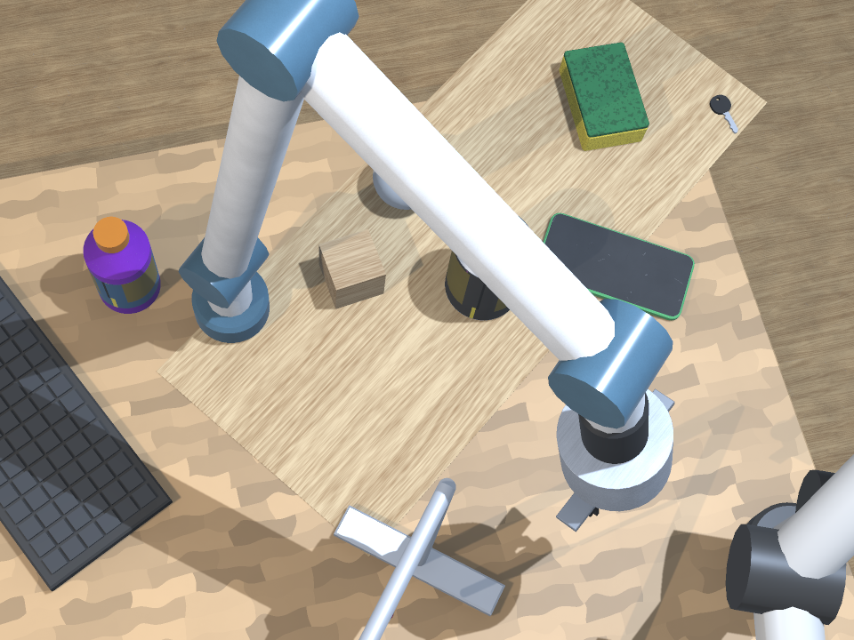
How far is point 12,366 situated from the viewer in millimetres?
1235

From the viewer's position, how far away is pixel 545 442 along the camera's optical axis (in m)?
1.27

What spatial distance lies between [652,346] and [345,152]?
62.0 centimetres

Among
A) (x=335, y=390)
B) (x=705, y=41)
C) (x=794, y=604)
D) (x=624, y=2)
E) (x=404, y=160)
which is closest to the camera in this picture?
(x=404, y=160)

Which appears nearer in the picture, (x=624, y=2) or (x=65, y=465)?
(x=65, y=465)

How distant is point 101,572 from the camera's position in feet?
3.91

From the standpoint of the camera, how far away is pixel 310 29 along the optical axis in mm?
724

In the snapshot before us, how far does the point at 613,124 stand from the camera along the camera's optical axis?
1.35 m

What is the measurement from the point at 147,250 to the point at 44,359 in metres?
0.15

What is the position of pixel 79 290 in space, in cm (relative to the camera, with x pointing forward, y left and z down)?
(128.4, 33.6, -2.9)

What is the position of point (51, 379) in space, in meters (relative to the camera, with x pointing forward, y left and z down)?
(1.236, 0.350, 0.055)

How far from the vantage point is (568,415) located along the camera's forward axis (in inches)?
37.52

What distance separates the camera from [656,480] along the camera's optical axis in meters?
0.94

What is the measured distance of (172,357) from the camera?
126.7 centimetres

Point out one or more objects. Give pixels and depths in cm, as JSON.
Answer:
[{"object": "phone", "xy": [622, 265], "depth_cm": 132.6}, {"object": "bottle", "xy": [122, 265], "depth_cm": 119.1}]

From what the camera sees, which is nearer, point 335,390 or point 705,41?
point 335,390

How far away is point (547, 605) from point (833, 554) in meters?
0.34

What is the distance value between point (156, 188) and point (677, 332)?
53.9 centimetres
